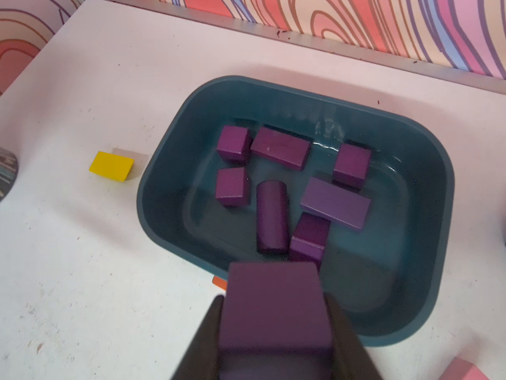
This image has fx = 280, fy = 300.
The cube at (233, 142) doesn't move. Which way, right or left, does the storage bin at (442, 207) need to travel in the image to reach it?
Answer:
left
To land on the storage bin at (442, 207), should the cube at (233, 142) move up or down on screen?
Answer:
down
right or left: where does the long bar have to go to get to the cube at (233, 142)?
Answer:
left
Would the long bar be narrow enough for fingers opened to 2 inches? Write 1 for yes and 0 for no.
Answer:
1
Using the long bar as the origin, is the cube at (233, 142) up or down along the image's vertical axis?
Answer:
up
